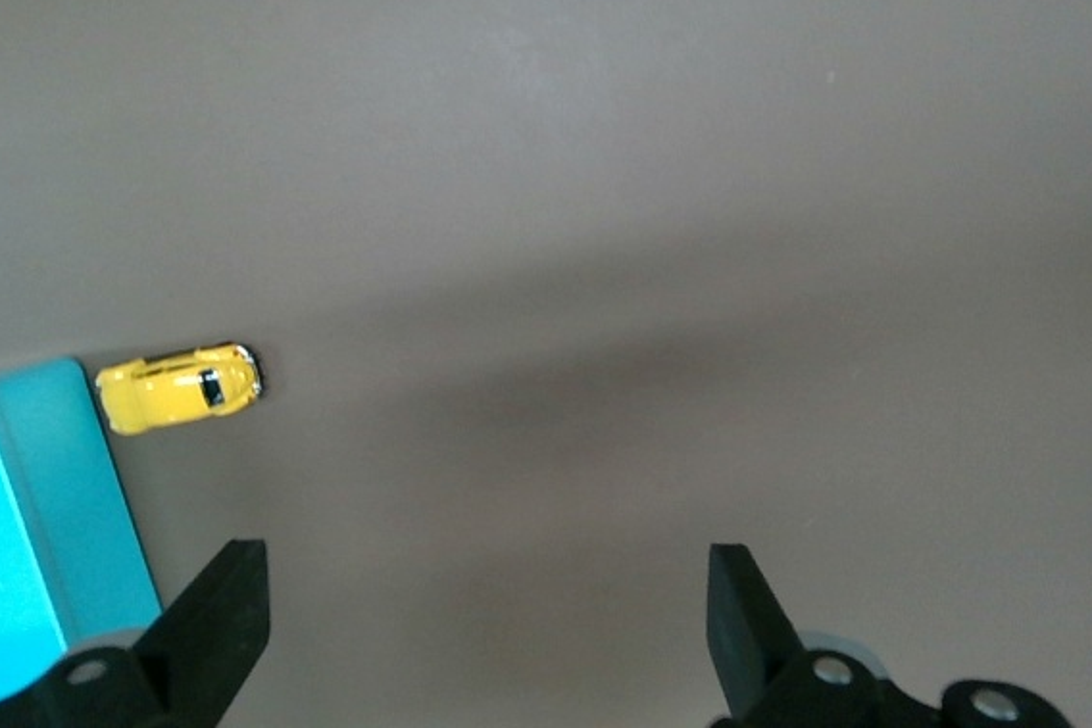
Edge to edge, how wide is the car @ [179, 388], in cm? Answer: roughly 4.4 cm
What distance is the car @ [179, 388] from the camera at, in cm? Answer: I'd say 48.9 cm.
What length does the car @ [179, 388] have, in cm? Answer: Around 10.9 cm long.
